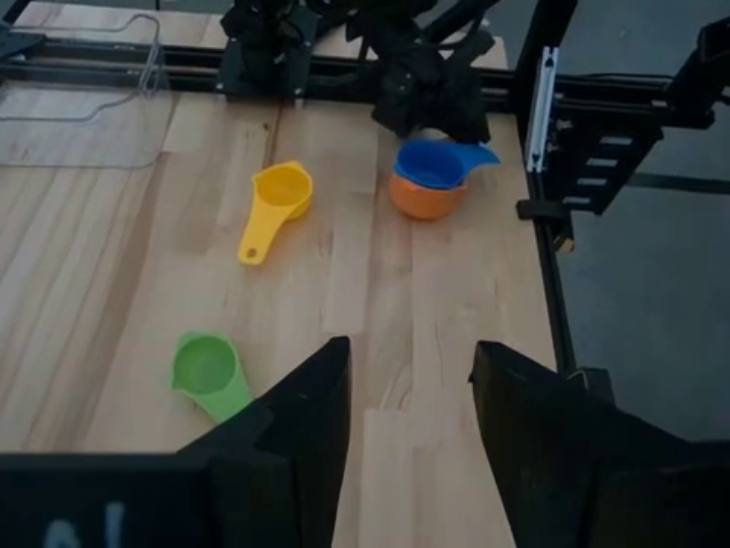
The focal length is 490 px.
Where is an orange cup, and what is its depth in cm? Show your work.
Position in the image: (420, 195)
Endpoints: (389, 194), (459, 204)
Size in the image = √((459 - 389)² + (204 - 194)²) = 71 px
Real size ≈ 8.2 cm
Depth = focal length · real size / size in the image = 490 · 8.2 / 71 = 56.6 cm
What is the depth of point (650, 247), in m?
1.741
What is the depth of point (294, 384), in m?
0.080
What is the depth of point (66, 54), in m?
0.709
